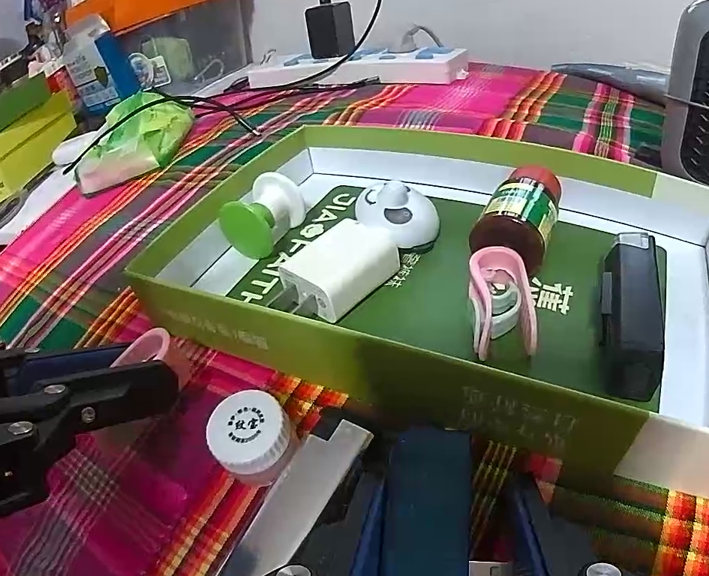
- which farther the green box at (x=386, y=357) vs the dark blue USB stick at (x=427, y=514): the green box
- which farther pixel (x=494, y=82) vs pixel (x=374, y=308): pixel (x=494, y=82)
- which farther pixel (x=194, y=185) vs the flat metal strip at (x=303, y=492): pixel (x=194, y=185)
